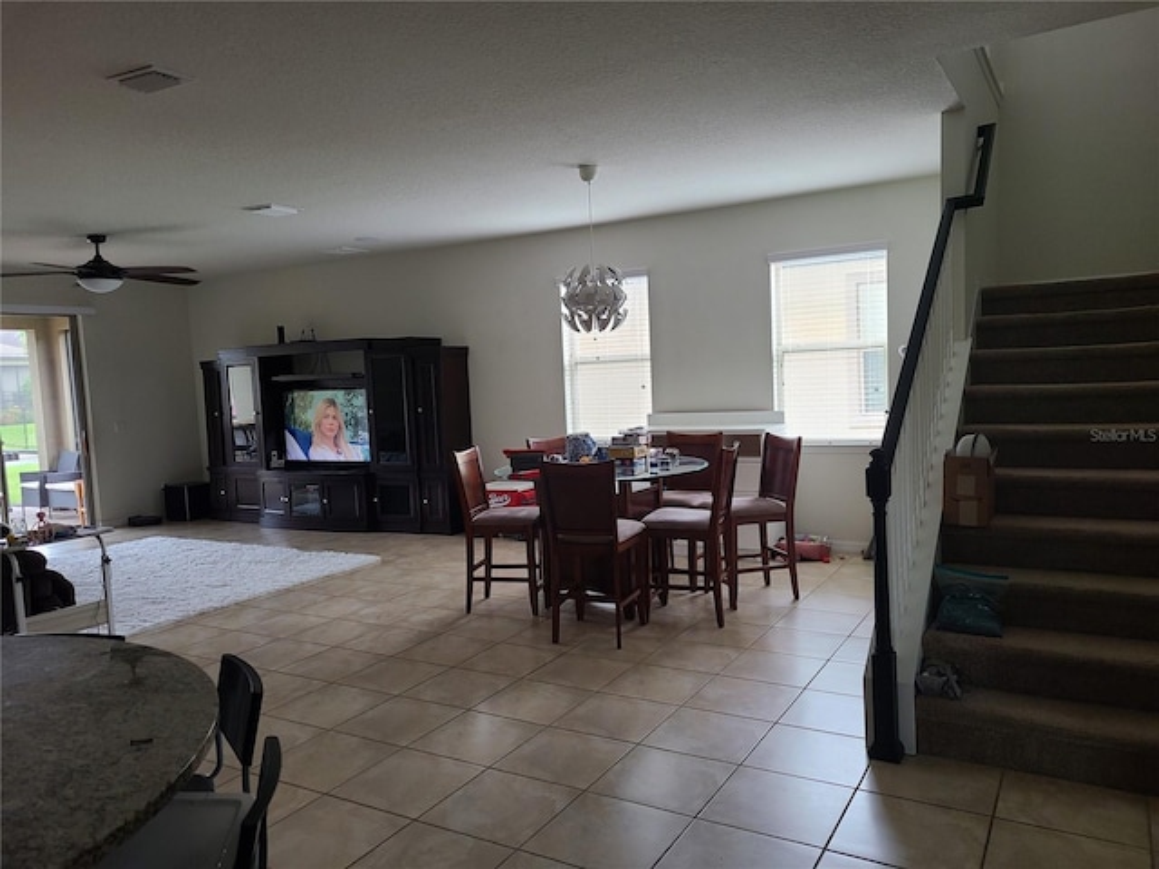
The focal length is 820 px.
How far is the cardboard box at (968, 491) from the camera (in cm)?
330.9
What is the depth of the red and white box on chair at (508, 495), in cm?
666.4
